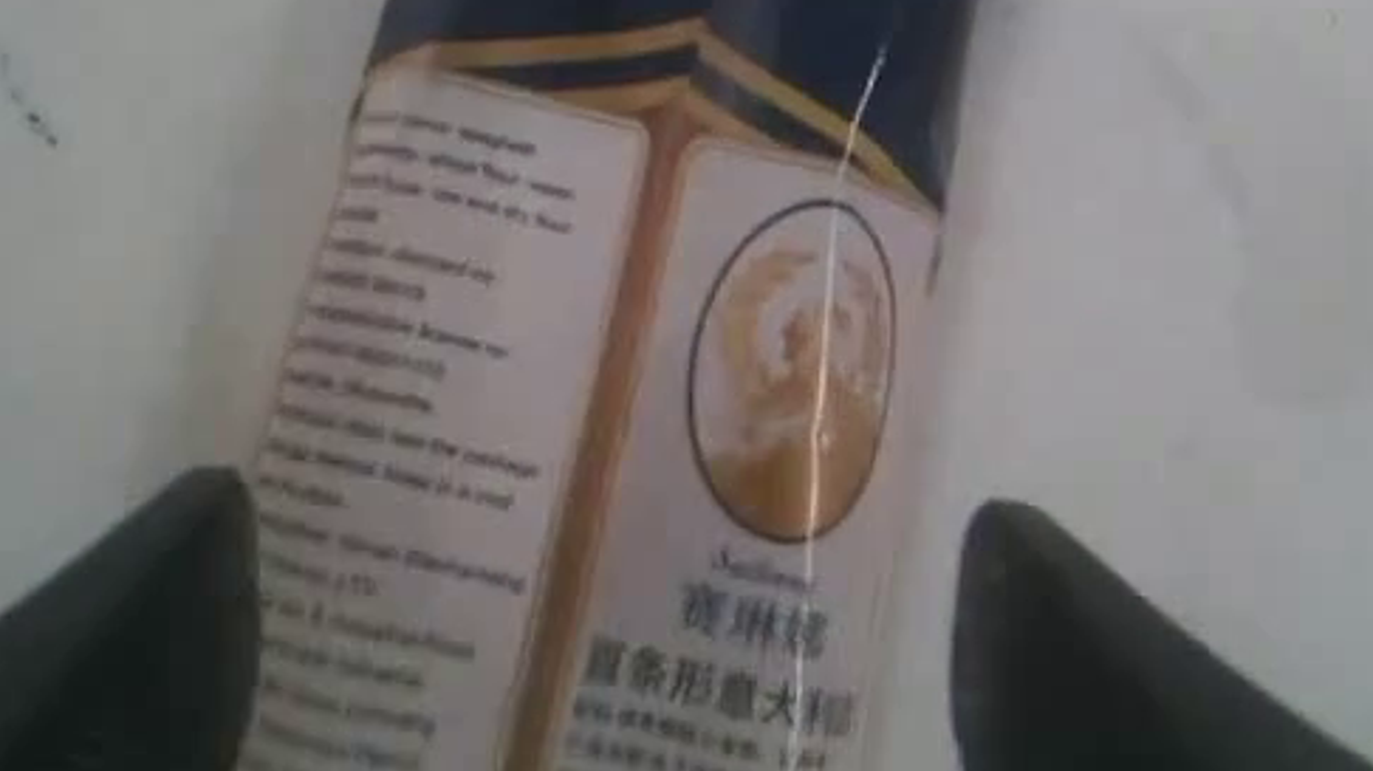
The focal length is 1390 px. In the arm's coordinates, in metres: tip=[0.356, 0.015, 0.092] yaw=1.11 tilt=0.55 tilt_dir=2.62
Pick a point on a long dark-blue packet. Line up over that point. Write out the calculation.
Long dark-blue packet: at (622, 368)
Where the gripper would land: (584, 554)
Gap right in the image ≈ 0.005 m
Gap up in the image ≈ 0.024 m
Image right, in the arm's axes = (cos(yaw), sin(yaw)) = (cos(1.11), sin(1.11)) = (0.445, 0.896)
Image up, in the arm's axes = (-sin(yaw), cos(yaw)) = (-0.896, 0.445)
Move = gap right · image right + gap up · image up = 0.005 · (0.445, 0.896) + 0.024 · (-0.896, 0.445) = (-0.019, 0.015) m
Target = tip + move = (0.356, 0.015) + (-0.019, 0.015) = (0.337, 0.030) m
Length of the move = √((-0.019)² + 0.015²) = 0.024 m
Lined up before moving (within 0.02 m)? 0.024 ≥ 0.02, so no
